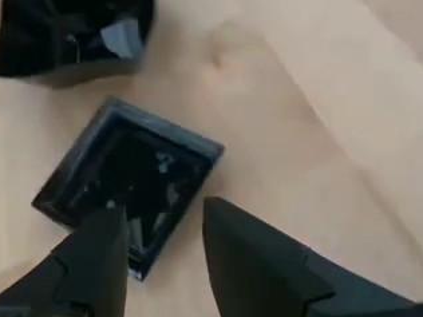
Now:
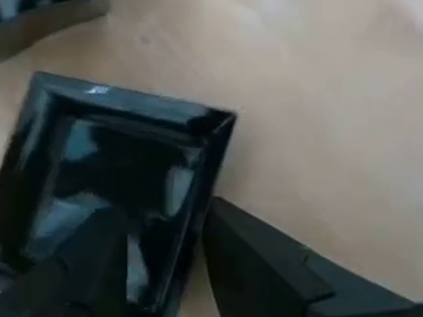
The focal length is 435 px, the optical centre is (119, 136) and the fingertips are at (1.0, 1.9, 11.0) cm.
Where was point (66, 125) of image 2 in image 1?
[117, 134]
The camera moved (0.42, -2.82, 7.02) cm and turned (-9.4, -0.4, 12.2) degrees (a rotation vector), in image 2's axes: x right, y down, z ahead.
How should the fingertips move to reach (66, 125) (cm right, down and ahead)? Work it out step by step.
In image 1: (117, 134)
Lens distortion: small
Without the rotation = (117, 134) rotated by (9.4, 0.4, -12.2) degrees = (112, 63)
Parallax in y = 63 − 125 = -62 px
Pixels from centre = 63 − 136 = -73 px
Depth = (focal length × move down − pixels from centre × move ahead) ÷ parallax = (435 × (-2.82) − (-73) × 7.02) ÷ (-62) = (-1226.7 − (-512.46)) ÷ (-62) = -714.24 ÷ (-62) = 11.5 cm
Right of the camera = (x − centre x) × depth ÷ focal length = (66 − 119) × 11.5 ÷ 435 = -1.4 cm
Down from the camera = (y − centre y) × depth ÷ focal length = (125 − 136) × 11.5 ÷ 435 = -0.3 cm
Offset = (right, down, depth) − fingertips = (-1.4, -0.3, 11.5) − (1.0, 1.9, 11.0) = (-2.4, -2.2, 0.5) cm
Would the fingertips close on that exact spot? no
